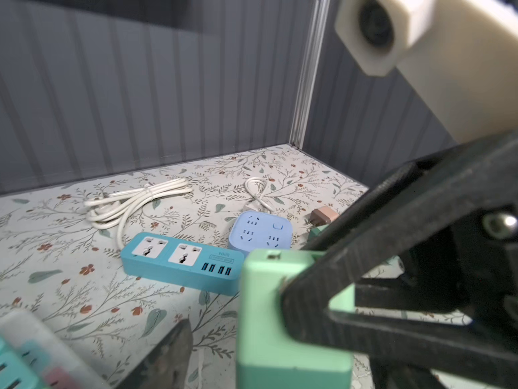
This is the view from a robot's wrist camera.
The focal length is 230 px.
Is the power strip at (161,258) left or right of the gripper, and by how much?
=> left 15.3 cm
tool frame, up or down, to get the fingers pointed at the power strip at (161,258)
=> down
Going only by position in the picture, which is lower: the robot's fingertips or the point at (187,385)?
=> the point at (187,385)
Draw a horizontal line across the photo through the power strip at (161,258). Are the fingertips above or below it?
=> below
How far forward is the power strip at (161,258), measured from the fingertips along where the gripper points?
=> 17.7 cm
